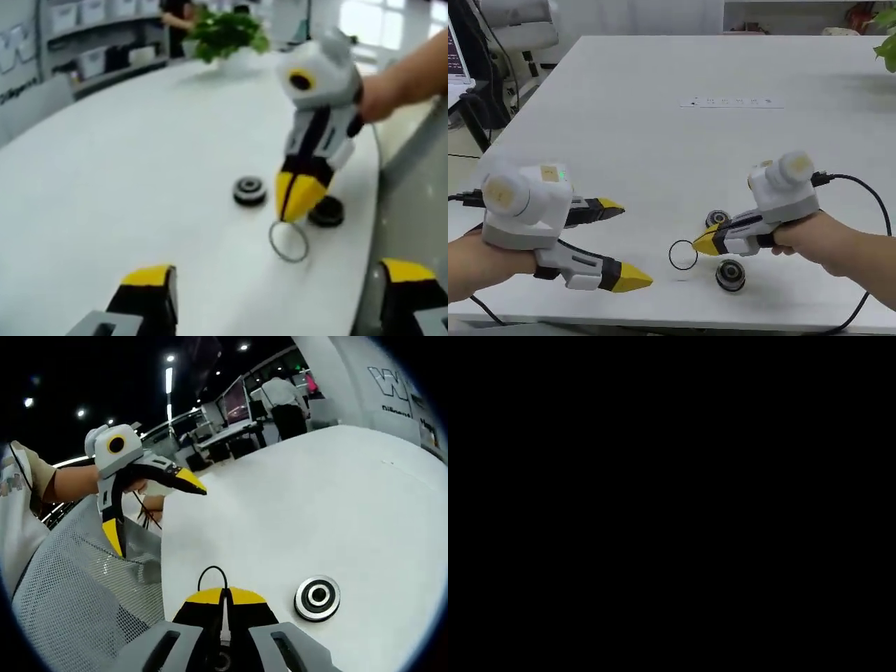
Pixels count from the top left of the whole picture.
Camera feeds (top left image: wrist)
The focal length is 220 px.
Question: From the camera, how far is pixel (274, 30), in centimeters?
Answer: Looks like 434.7 cm.

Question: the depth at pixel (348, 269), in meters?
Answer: The camera is 0.181 m from pixel (348, 269).

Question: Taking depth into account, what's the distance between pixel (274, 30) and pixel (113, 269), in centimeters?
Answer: Estimated: 542.3 cm.

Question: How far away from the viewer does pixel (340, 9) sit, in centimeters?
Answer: Depth: 340.2 cm.

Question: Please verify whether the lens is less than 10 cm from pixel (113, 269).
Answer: No.

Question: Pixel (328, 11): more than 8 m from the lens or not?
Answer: No.

